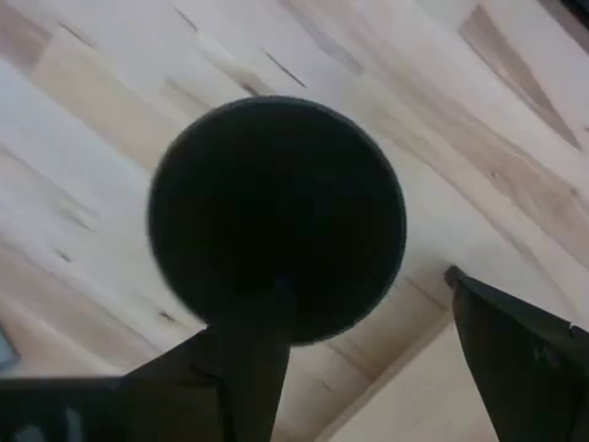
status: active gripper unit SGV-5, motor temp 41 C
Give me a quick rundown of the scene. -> The camera looks down on a light wood surface with darker streaks in the grain. A dark round item sits near the middle, with black gripper fingers coming in from the bottom. The image is a bit blurry, and only bits of other things show at the edges.
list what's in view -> Dark round object, black gripper fingers, wood surface
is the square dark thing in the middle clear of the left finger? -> It's round, not square, and the left finger overlaps it in view.
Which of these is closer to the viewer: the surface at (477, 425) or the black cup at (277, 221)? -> black cup at (277, 221)
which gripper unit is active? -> SGV-5
